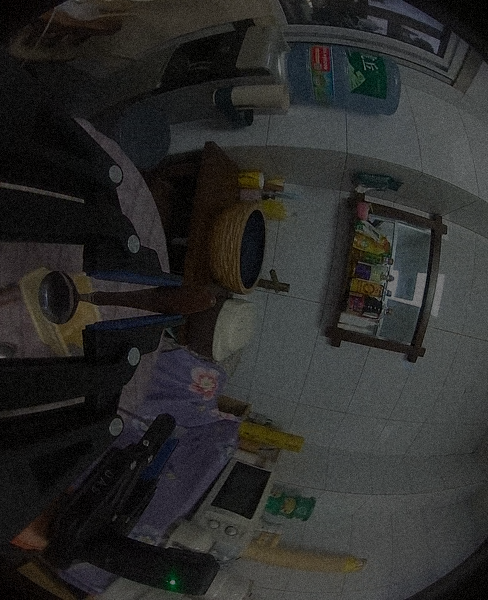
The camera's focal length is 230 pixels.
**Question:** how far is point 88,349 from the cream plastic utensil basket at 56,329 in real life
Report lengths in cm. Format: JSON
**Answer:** {"answer_cm": 23}

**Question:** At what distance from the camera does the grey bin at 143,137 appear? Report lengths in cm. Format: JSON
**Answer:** {"answer_cm": 67}

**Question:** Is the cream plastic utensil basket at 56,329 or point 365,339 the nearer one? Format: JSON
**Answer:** {"answer": "cream plastic utensil basket at 56,329"}

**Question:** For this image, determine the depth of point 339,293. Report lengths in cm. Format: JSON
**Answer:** {"answer_cm": 106}

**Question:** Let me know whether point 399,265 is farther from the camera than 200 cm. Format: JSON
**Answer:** {"answer": false}

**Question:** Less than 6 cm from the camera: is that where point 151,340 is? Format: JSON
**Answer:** {"answer": false}

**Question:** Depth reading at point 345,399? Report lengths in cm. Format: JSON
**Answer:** {"answer_cm": 111}

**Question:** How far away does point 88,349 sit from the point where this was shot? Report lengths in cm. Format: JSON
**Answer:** {"answer_cm": 7}

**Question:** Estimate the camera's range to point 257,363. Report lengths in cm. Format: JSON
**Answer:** {"answer_cm": 127}

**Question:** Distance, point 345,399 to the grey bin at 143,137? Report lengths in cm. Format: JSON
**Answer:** {"answer_cm": 160}

